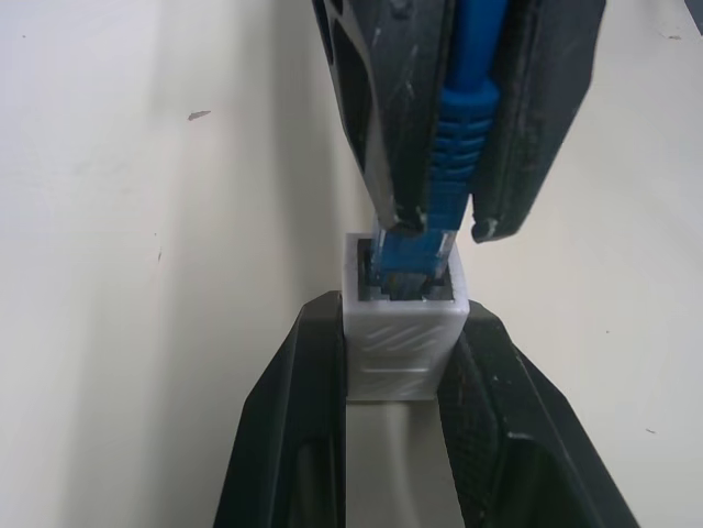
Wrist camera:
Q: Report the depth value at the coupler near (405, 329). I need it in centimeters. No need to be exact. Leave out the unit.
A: 7
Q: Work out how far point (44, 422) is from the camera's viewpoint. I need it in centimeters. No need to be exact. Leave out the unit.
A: 9
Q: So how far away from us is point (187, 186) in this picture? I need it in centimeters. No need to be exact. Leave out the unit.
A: 12
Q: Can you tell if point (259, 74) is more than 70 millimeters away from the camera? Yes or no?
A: Yes.
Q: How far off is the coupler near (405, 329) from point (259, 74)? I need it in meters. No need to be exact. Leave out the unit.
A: 0.11
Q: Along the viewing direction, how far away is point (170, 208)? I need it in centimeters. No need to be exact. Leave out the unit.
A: 12
